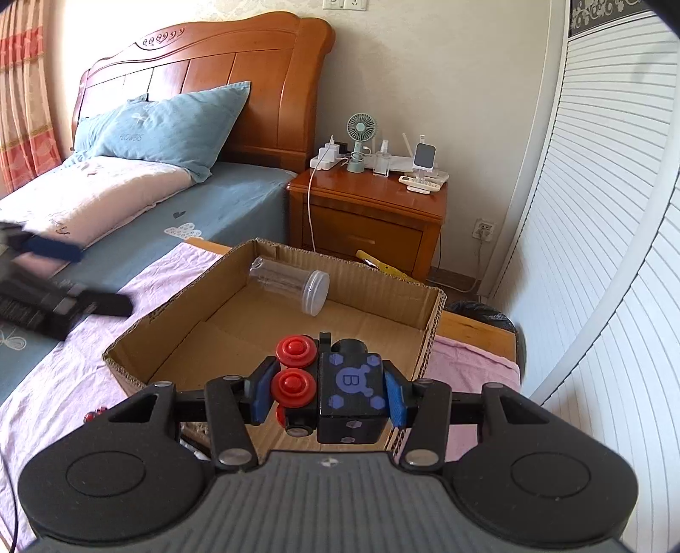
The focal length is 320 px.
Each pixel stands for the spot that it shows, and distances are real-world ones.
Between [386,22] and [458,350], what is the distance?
44.82 inches

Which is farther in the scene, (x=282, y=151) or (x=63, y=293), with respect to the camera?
(x=282, y=151)

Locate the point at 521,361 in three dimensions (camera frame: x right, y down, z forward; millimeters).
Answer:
(541, 197, 765)

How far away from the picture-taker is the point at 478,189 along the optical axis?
3.574ft

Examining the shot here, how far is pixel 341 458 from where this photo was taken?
5.7 cm

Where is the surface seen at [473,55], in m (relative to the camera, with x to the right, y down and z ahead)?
(0.501, -0.828, 0.792)

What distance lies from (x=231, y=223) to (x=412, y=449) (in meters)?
0.780

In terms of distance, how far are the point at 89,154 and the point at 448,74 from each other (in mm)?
1673

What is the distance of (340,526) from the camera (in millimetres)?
40

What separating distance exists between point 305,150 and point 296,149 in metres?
0.035

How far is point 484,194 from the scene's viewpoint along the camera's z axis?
1091 mm

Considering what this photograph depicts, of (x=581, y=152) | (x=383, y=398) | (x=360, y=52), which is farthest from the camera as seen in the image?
(x=360, y=52)

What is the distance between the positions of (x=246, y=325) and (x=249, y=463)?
315 millimetres

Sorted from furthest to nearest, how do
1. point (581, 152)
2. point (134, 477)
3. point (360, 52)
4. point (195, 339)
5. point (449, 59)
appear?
1. point (360, 52)
2. point (449, 59)
3. point (581, 152)
4. point (195, 339)
5. point (134, 477)

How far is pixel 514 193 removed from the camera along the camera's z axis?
1026mm

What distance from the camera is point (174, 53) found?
3.278ft

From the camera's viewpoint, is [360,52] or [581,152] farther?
[360,52]

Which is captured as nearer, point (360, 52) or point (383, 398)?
point (383, 398)

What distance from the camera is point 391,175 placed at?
103.9cm

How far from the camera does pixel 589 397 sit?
0.360 m

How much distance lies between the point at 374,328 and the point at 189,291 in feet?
0.704

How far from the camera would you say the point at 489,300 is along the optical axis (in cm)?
127.5

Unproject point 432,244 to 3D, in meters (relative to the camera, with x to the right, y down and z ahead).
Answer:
(0.295, -0.139, 0.881)
